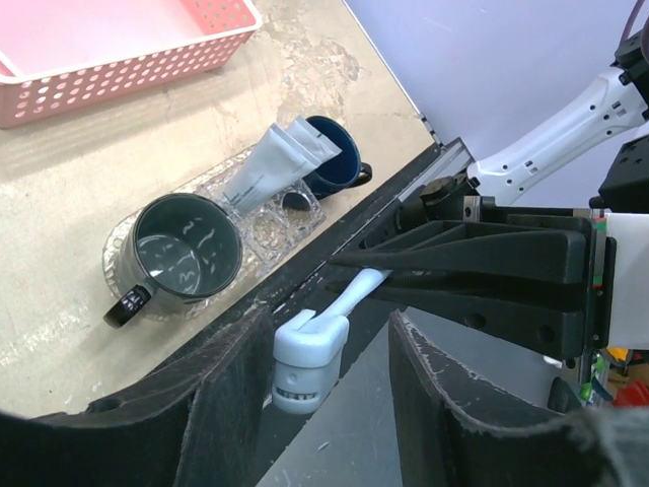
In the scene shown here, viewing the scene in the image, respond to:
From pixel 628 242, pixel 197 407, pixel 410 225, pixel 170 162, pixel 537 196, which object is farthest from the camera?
pixel 537 196

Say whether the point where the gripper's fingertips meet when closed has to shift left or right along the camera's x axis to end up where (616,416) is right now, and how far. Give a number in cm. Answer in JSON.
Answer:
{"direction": "right", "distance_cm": 2.0}

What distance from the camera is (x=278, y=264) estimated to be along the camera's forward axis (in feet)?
1.693

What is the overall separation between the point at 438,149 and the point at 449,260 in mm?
648

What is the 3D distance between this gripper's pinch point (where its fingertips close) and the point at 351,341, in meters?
0.392

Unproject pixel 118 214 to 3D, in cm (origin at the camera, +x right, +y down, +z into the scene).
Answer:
(-19.6, -2.8, 42.8)

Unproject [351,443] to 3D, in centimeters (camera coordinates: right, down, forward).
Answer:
(3.0, 22.2, 48.1)

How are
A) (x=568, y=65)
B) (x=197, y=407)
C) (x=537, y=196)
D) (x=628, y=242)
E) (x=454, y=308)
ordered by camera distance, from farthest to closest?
(x=537, y=196) → (x=568, y=65) → (x=454, y=308) → (x=628, y=242) → (x=197, y=407)

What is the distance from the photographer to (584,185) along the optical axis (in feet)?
2.453

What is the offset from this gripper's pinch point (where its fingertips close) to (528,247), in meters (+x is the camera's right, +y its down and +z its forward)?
(0.087, -0.024, 0.036)

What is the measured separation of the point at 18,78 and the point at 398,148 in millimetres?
530

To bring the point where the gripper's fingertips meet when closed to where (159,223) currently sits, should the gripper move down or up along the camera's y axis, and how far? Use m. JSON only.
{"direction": "up", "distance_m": 0.043}

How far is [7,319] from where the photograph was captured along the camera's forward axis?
35.3 centimetres

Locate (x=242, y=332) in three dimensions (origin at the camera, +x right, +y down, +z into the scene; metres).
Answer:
(-0.021, 0.023, 0.117)

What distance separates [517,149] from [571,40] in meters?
0.289

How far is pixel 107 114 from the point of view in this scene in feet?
1.495

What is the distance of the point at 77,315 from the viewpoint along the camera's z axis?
1.248 feet

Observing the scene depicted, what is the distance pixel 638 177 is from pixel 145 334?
40.7 centimetres

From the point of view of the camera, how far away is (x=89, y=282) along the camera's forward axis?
394mm

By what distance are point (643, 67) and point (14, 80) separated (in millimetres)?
563

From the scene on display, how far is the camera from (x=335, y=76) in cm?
69.5

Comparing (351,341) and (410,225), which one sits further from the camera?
(410,225)

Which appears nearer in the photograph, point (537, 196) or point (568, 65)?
point (568, 65)

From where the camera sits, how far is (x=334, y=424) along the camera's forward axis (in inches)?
18.77

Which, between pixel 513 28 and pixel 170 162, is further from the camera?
pixel 513 28

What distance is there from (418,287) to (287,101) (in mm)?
462

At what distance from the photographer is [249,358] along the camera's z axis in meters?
0.113
